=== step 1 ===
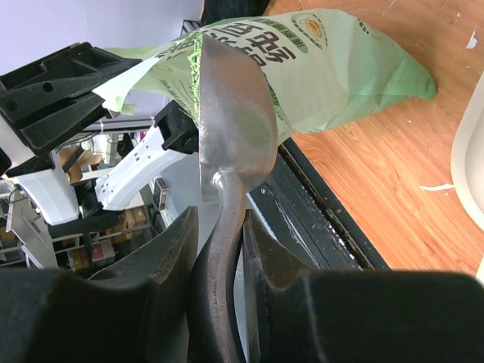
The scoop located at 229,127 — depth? Approx. 6 in
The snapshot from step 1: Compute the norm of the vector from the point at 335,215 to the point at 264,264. Approx. 16 in
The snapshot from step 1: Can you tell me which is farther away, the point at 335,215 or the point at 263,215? The point at 263,215
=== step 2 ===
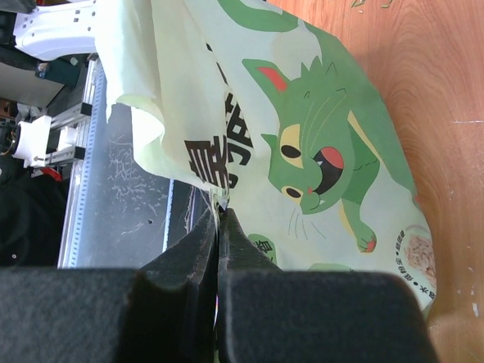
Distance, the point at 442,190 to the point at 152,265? Approx. 9 in
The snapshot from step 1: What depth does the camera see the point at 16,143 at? Approx. 11 in
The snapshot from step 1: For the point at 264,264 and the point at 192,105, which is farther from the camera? The point at 192,105
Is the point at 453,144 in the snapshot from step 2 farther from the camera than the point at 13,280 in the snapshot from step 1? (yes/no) Yes
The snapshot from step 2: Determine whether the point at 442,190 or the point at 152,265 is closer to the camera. The point at 152,265
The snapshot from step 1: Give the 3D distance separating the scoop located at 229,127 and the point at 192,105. Approx. 4 in
